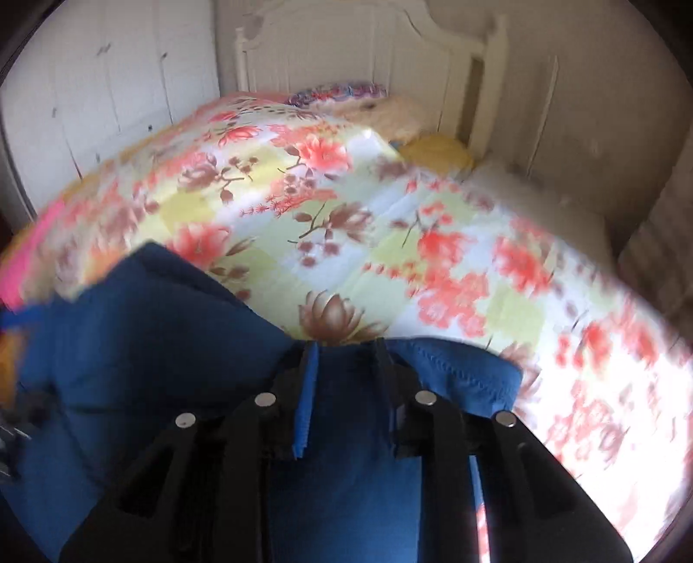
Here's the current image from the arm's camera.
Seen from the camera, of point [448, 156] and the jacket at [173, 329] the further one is point [448, 156].
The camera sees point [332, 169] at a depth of 33 centimeters.
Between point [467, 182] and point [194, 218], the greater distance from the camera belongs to point [467, 182].
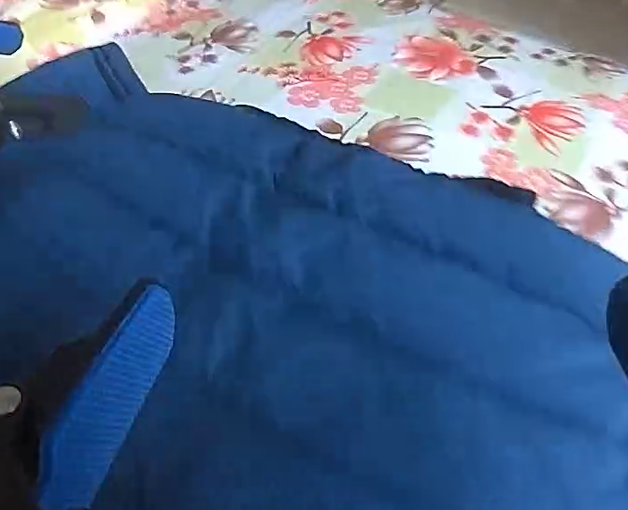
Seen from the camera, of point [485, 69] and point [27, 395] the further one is point [485, 69].
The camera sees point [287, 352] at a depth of 19 centimeters.
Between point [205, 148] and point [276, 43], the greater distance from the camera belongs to point [276, 43].
